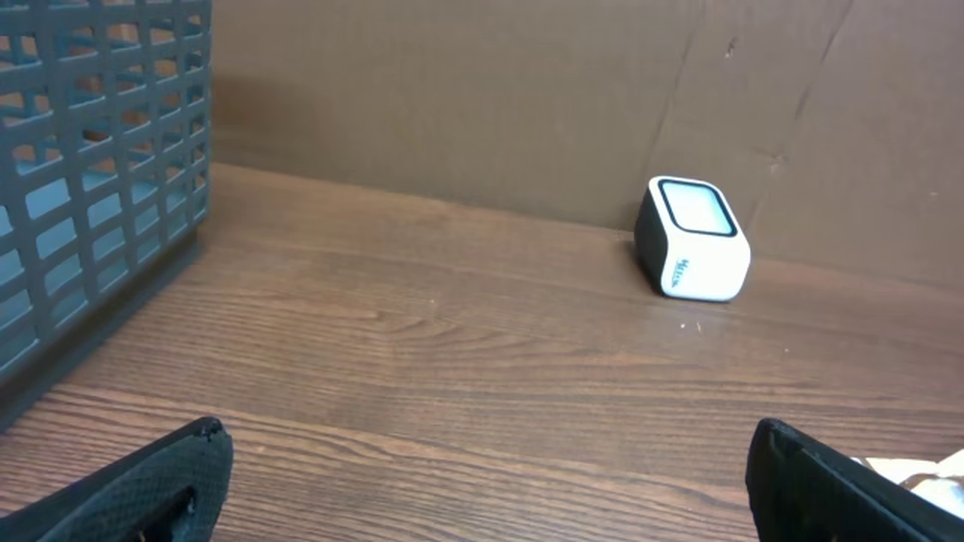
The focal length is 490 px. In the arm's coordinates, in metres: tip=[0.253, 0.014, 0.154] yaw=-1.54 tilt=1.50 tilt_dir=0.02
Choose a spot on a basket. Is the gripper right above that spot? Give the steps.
Basket: at (106, 73)
Spot straight below the gripper: below the image
Error right in the image ~ -0.206 m
Error up in the image ~ 0.214 m
Image right, in the arm's axes = (cos(yaw), sin(yaw)) = (cos(-1.54), sin(-1.54)) = (0.031, -1.000)
Image up, in the arm's axes = (-sin(yaw), cos(yaw)) = (1.000, 0.031)
Move = error right * image right + error up * image up = -0.206 * (0.031, -1.000) + 0.214 * (1.000, 0.031) = (0.208, 0.213) m
New position = tip + move = (0.253, 0.014) + (0.208, 0.213) = (0.461, 0.227) m
Distance to move = sqrt(0.208**2 + 0.213**2) = 0.298 m
Lined up (within 0.02 m)? 0.298 >= 0.02, so no
